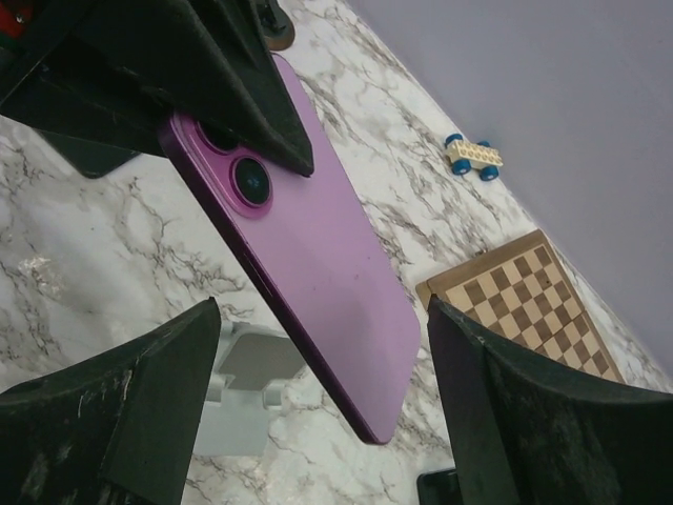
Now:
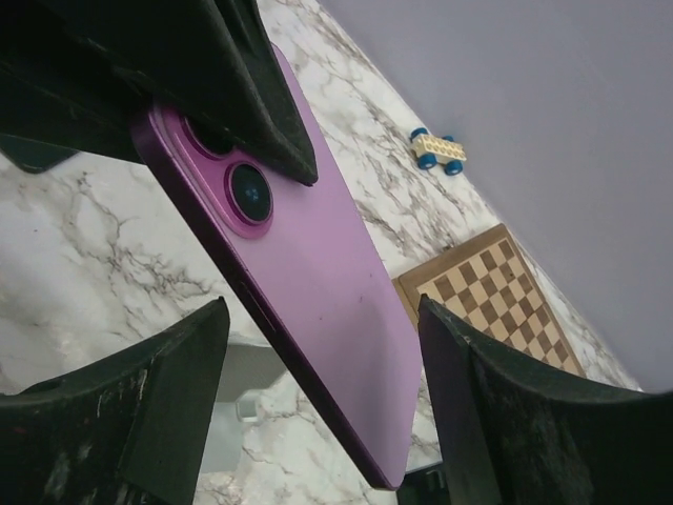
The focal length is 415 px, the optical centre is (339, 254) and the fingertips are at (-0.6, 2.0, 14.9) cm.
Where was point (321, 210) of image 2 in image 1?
[320, 199]
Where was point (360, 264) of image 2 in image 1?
[358, 247]
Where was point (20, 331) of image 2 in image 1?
[76, 317]
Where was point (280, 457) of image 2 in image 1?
[304, 447]
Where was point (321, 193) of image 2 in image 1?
[321, 184]
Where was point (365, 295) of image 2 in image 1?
[361, 273]
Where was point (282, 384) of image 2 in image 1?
[308, 379]
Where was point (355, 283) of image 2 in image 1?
[352, 263]
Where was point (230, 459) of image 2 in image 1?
[256, 445]
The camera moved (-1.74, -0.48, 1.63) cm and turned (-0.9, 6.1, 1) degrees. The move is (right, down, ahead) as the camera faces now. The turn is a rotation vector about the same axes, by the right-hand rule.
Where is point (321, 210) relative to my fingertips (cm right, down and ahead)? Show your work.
Match in image 1: (320, 199)
Lens distortion: small
Corrected for the turn = (320, 199) rotated by (0.9, -6.1, -1) degrees = (274, 192)
Parallax in x = 274 - 321 = -47 px
Pixels from centre = 274 - 339 = -65 px
Depth = (focal length · move right - pixels from centre · move ahead) / parallax = (415 · (-1.74) - (-65) · 1.63) / (-47) = (-722.1 - (-105.95)) / (-47) = -616.15 / (-47) = 13.1 cm
Right of the camera = (x - centre x) · depth / focal length = (321 - 339) · 13.1 / 415 = -0.6 cm
Down from the camera = (y - centre y) · depth / focal length = (210 - 254) · 13.1 / 415 = -1.4 cm
Offset = (right, down, depth) - fingertips = (-0.6, -1.4, 13.1) - (-0.6, 2.0, 14.9) = (0.0, -3.4, -1.8) cm
Is that point where the fingertips would close? no
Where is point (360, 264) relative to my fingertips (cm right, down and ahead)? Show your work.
Match in image 1: (358, 247)
Lens distortion: small
Corrected for the turn = (358, 247) rotated by (0.9, -6.1, -1) degrees = (314, 241)
Parallax in x = 314 - 360 = -46 px
Pixels from centre = 314 - 339 = -25 px
Depth = (focal length · move right - pixels from centre · move ahead) / parallax = (415 · (-1.74) - (-25) · 1.63) / (-46) = (-722.1 - (-40.75)) / (-46) = -681.35 / (-46) = 14.8 cm
Right of the camera = (x - centre x) · depth / focal length = (360 - 339) · 14.8 / 415 = 0.7 cm
Down from the camera = (y - centre y) · depth / focal length = (264 - 254) · 14.8 / 415 = 0.4 cm
Offset = (right, down, depth) - fingertips = (0.7, 0.4, 14.8) - (-0.6, 2.0, 14.9) = (1.3, -1.6, -0.1) cm
Is that point where the fingertips would close? maybe
